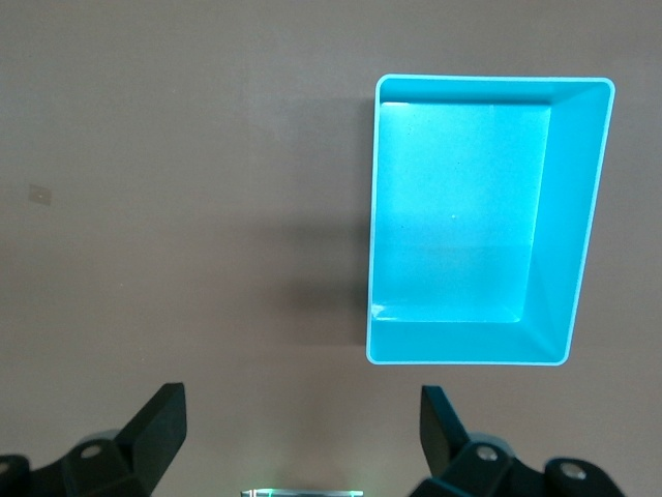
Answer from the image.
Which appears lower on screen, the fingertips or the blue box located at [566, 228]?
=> the fingertips
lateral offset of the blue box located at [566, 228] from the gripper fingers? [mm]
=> right by 287 millimeters
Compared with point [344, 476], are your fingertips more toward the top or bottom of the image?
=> top
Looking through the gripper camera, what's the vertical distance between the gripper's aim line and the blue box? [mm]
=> up by 50 millimeters
